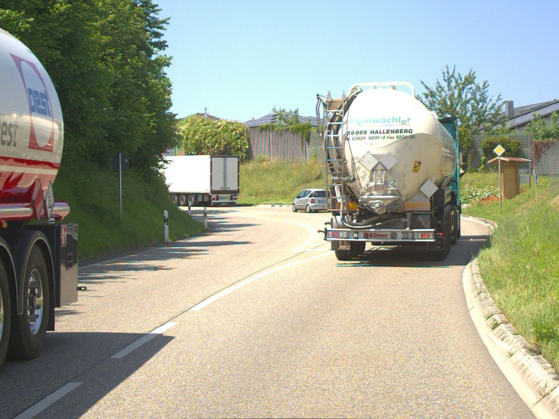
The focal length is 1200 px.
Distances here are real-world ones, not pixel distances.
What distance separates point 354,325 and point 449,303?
3.28 meters

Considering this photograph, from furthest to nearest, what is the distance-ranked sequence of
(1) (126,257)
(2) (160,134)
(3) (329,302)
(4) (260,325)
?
(2) (160,134) > (1) (126,257) > (3) (329,302) > (4) (260,325)

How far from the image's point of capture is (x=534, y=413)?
808 centimetres

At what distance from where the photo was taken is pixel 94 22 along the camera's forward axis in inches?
1478

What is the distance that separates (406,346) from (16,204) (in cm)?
403

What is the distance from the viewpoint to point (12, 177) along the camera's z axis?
34.0ft

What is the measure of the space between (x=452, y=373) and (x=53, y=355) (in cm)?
377

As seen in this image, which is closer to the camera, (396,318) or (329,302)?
(396,318)

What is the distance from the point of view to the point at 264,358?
11.0m

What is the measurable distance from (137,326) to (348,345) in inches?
110

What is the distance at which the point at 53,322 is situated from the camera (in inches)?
445

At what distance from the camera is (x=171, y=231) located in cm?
4186

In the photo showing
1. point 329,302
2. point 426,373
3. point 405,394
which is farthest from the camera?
point 329,302

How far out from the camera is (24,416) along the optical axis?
818 cm

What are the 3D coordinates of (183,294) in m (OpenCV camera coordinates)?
(-1.43, 1.27, 17.94)

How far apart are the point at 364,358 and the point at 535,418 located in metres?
3.08

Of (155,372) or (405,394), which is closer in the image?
(405,394)

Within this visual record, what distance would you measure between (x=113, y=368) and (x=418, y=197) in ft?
50.7

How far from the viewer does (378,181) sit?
24.6 meters

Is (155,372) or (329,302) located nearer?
(155,372)

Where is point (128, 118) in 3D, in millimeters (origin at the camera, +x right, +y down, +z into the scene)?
(-5687, -3411, 44985)

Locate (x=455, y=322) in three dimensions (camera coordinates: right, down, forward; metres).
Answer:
(2.07, 1.32, 14.13)

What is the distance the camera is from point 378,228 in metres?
24.5
